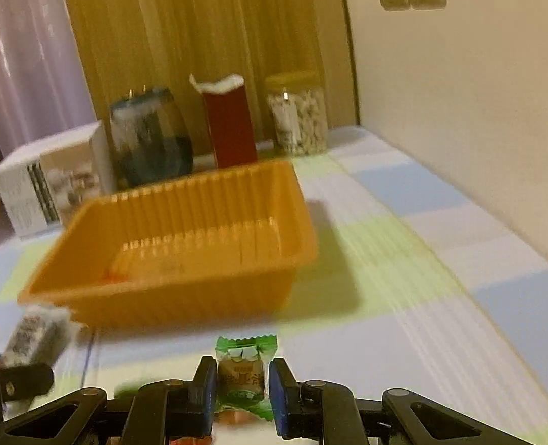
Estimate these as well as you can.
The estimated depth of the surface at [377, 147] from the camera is 64.1 cm.
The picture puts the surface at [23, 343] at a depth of 17.0 cm.
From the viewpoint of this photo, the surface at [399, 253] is 36.8 cm away.
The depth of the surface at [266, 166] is 44.2 cm.
